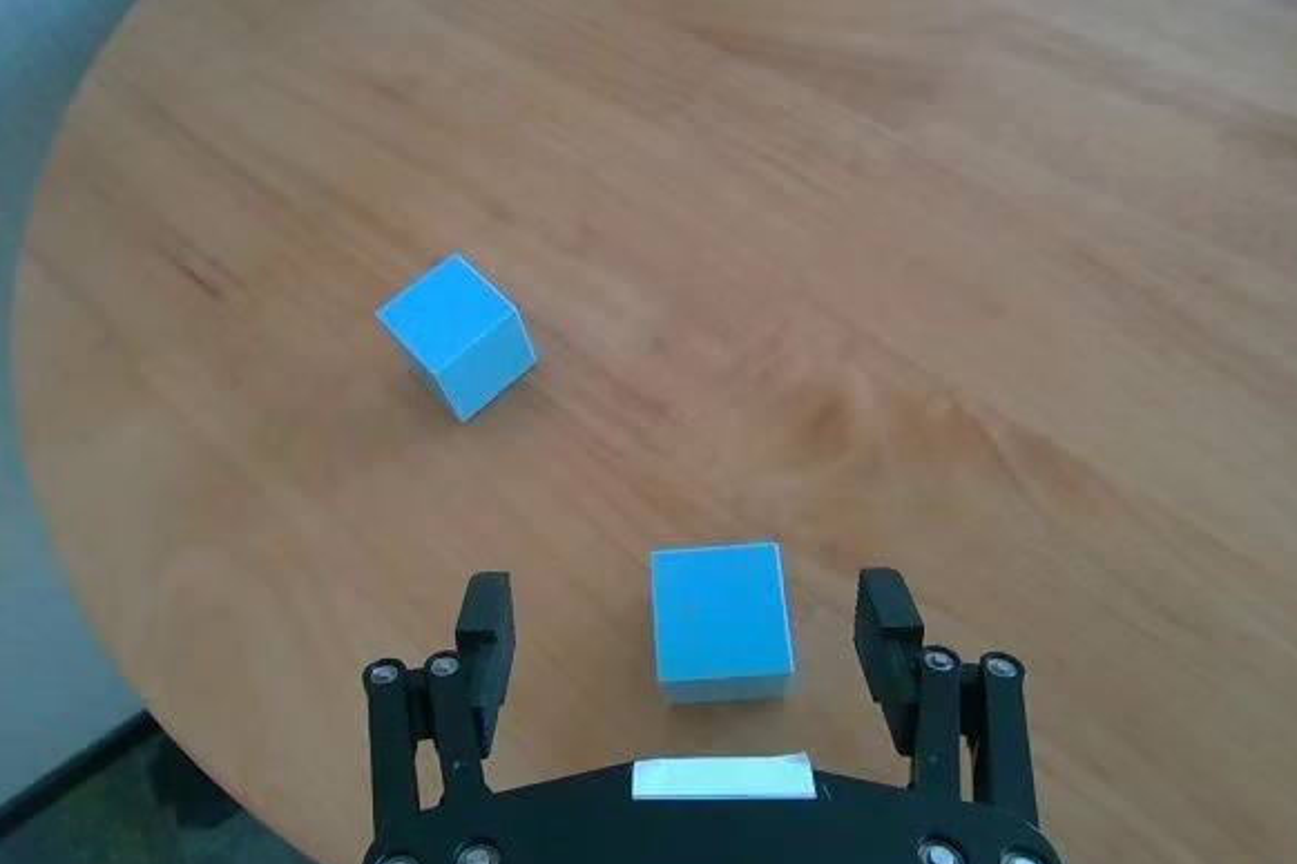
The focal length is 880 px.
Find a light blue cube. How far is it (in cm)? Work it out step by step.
Position in the image: (454, 322)
Opposite edges: (419, 278), (504, 390)
Apparent size = √((504 − 419)² + (390 − 278)²) = 141 px
Actual size ≈ 4.2 cm
Distance from the camera = focal length × actual size ÷ apparent size = 880 × 4.2 ÷ 141 = 26.2 cm
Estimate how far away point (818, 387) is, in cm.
25.8
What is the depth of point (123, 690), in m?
0.911
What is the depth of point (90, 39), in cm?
46.2
